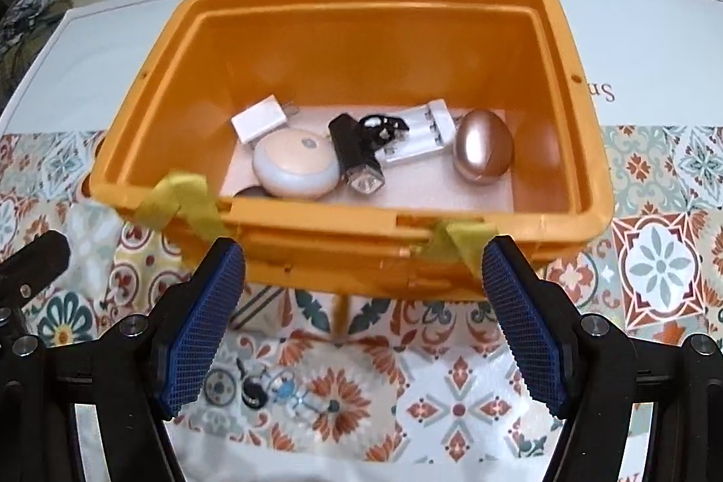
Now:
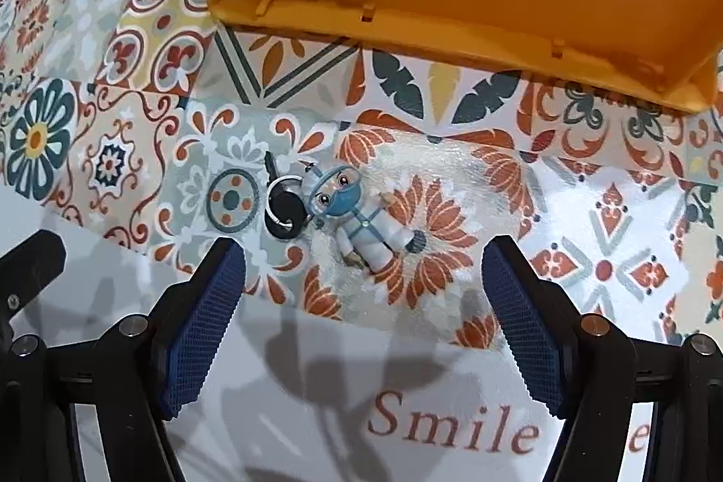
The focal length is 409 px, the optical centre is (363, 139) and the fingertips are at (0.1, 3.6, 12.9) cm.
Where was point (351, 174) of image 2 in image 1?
[288, 374]
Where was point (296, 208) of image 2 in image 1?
[260, 392]
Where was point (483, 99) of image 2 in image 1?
[367, 316]
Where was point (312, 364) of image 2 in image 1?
[283, 477]
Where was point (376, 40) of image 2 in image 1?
[295, 286]
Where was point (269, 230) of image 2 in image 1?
[245, 404]
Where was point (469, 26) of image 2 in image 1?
[353, 273]
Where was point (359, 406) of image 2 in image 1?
out of view
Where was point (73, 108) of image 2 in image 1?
[92, 319]
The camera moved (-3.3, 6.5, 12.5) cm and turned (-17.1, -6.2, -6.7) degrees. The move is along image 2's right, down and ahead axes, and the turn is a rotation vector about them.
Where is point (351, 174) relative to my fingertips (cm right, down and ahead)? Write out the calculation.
Match in image 1: (288, 374)
Lens distortion: too large to triangulate
Estimated depth ≈ 17.0 cm
Right of the camera = (x - centre x) * depth / focal length = (351 - 363) * 17.0 / 409 = -0.5 cm
Down from the camera = (y - centre y) * depth / focal length = (174 - 139) * 17.0 / 409 = 1.5 cm
Offset = (right, down, depth) - fingertips = (-0.5, 1.5, 17.0) - (0.1, 3.6, 12.9) = (-0.6, -2.1, 4.1) cm
Is that point where the fingertips would close? no
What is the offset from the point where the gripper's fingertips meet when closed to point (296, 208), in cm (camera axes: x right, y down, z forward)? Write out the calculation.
Match in image 1: (260, 392)
Lens distortion: too large to triangulate
Estimated depth ≈ 18.5 cm
Right of the camera = (x - centre x) * depth / focal length = (296 - 363) * 18.5 / 409 = -3.0 cm
Down from the camera = (y - centre y) * depth / focal length = (208 - 139) * 18.5 / 409 = 3.1 cm
Offset = (right, down, depth) - fingertips = (-3.0, 3.1, 18.5) - (0.1, 3.6, 12.9) = (-3.1, -0.5, 5.6) cm
Is that point where the fingertips would close? no
